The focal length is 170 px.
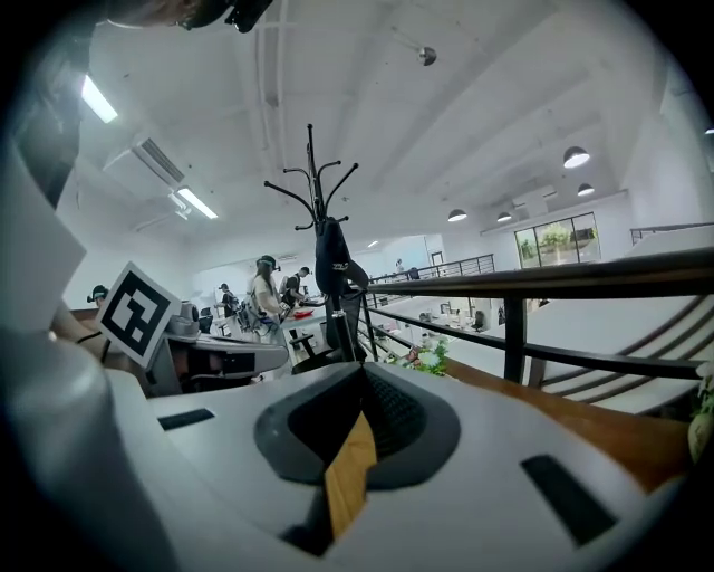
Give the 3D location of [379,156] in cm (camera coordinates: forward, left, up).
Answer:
(301.5, -39.2, 257.2)

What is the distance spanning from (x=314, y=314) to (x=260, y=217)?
3168 mm

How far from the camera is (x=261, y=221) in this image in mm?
3682

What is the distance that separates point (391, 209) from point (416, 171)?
3.762ft

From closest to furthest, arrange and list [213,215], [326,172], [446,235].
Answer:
[213,215]
[326,172]
[446,235]

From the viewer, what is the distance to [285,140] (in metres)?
2.00

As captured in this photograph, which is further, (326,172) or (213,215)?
(326,172)

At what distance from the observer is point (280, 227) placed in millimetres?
3861

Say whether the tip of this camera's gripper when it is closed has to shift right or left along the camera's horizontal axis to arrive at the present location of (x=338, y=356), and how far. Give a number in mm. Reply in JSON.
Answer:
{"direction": "left", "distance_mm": 142}

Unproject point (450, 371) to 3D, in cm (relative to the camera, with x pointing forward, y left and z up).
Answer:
(45.7, -28.1, -28.5)

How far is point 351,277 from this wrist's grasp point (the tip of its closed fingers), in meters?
0.55

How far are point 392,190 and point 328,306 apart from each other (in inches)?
148.23

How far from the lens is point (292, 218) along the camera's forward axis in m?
3.88

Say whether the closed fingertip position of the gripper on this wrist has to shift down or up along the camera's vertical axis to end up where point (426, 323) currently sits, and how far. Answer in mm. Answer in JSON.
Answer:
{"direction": "down", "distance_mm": 165}

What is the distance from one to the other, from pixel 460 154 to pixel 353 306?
4.02 meters

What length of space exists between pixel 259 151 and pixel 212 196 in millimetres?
1591

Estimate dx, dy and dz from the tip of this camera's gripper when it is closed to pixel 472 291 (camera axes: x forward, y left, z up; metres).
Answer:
(0.401, -0.383, 0.020)

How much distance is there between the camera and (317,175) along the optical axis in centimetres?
63.2

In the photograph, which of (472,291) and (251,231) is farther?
(251,231)

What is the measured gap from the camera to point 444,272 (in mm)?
4892

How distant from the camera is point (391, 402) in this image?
0.07 meters

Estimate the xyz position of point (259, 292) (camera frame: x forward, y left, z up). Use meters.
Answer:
(1.852, 1.228, -0.133)

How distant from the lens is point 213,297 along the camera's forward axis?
368.9 centimetres

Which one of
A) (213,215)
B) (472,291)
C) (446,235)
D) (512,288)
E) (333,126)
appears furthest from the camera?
(446,235)

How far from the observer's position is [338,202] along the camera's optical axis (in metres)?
3.84

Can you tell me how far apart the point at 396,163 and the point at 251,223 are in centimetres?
371.5
